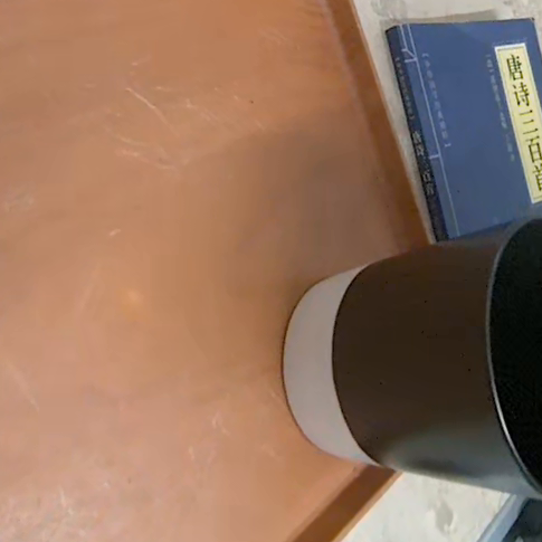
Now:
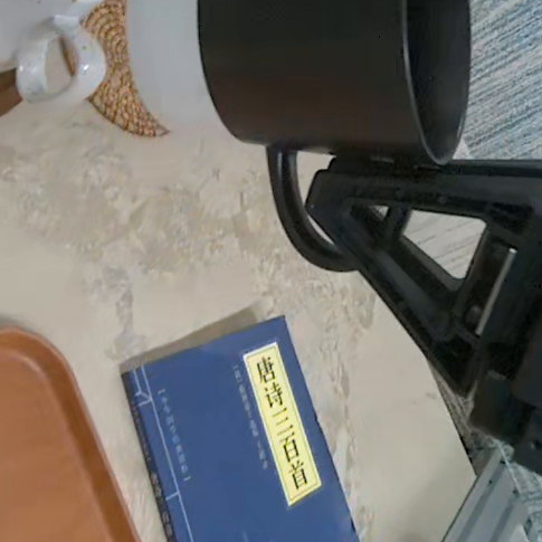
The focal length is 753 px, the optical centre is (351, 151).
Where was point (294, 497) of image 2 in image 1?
[537, 198]
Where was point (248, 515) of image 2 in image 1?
[498, 199]
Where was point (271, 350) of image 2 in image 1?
[519, 49]
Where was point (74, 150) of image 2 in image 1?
out of view
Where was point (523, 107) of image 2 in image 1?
out of view
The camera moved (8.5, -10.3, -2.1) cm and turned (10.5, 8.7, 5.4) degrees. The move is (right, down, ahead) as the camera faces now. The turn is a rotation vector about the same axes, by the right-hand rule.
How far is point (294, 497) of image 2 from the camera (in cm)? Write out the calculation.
Match in image 1: (537, 198)
Lens distortion: small, but non-square pixels can throw off triangulation
Depth ≈ 47.5 cm
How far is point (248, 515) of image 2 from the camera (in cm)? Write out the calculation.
Match in image 1: (498, 199)
Lens distortion: small, but non-square pixels can throw off triangulation
Depth ≈ 44.3 cm
